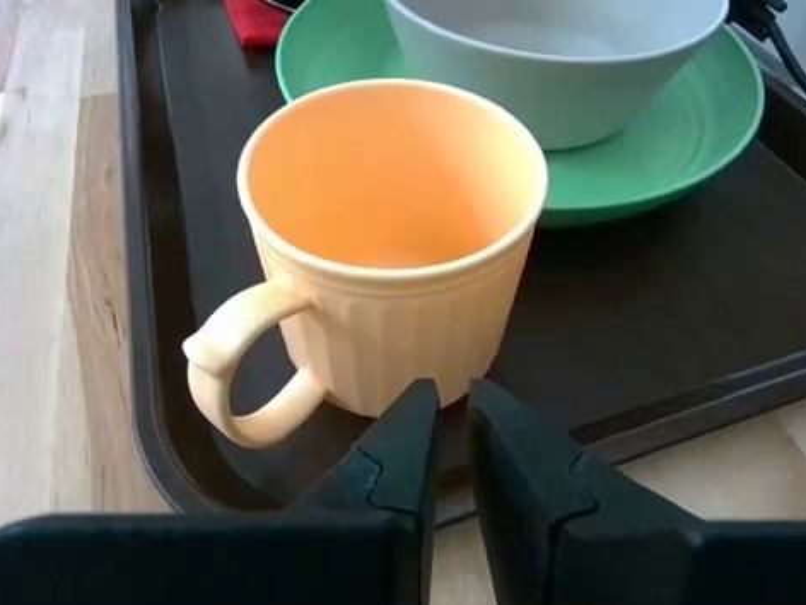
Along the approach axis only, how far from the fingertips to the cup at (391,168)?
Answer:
108 millimetres.
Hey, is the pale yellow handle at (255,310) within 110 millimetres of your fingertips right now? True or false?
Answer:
True.
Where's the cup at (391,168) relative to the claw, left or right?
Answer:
Left.
